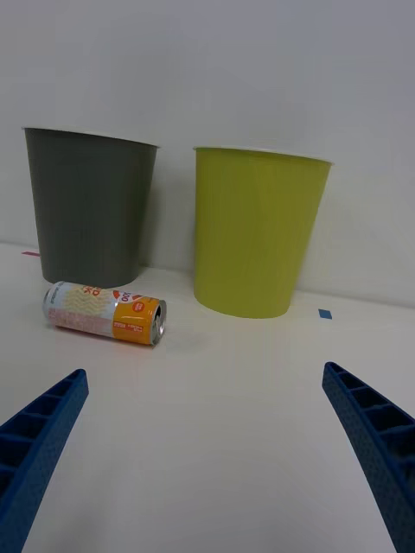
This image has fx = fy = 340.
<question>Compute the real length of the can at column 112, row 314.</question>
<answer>0.142 m</answer>
